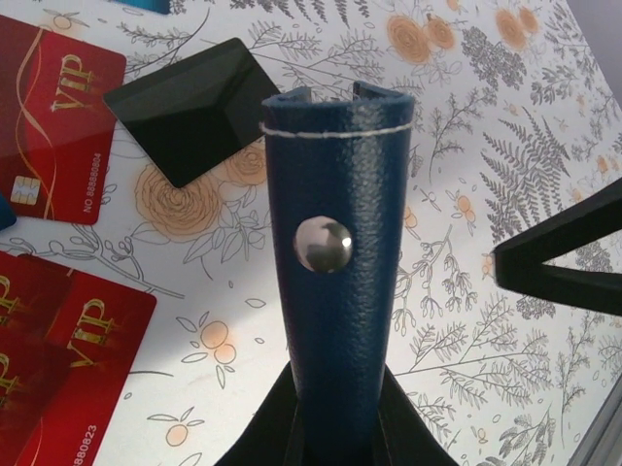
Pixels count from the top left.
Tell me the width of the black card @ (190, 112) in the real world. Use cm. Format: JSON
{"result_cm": 5.3}

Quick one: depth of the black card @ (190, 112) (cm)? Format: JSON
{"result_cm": 20.8}

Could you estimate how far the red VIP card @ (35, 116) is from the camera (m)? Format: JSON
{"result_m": 0.173}

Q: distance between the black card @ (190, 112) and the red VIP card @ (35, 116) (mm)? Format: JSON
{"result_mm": 64}

